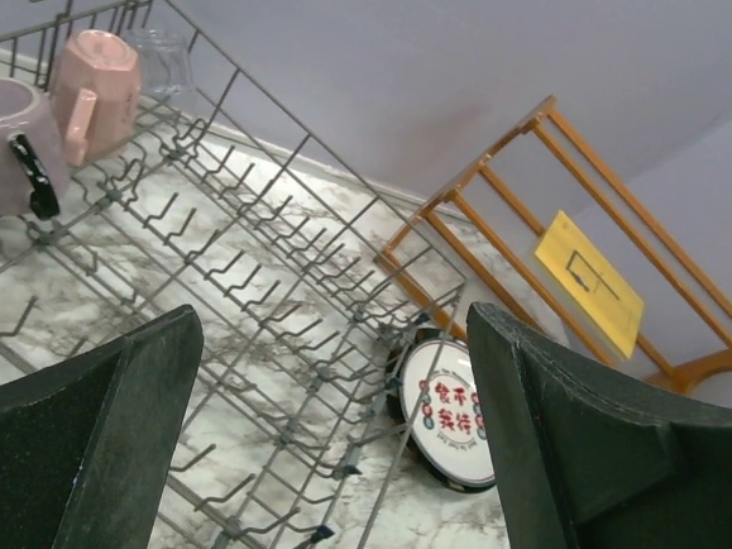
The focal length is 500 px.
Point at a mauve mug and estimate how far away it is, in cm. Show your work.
Position in the image: (8, 170)
Edges: (9, 79), (9, 214)
Apparent size = 214 - 79 = 135 px
Physical size ~ 11.1 cm
Depth = focal length * physical size / apparent size = 500 * 11.1 / 135 = 41.1 cm
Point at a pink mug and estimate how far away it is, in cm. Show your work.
Position in the image: (95, 84)
Edges: (95, 30), (95, 158)
Apparent size = 158 - 30 = 128 px
Physical size ~ 12.2 cm
Depth = focal length * physical size / apparent size = 500 * 12.2 / 128 = 47.7 cm
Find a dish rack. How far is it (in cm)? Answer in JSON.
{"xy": [207, 219], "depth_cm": 63.2}
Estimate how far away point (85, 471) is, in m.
0.085
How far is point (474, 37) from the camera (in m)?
0.661
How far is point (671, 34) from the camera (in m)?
0.700
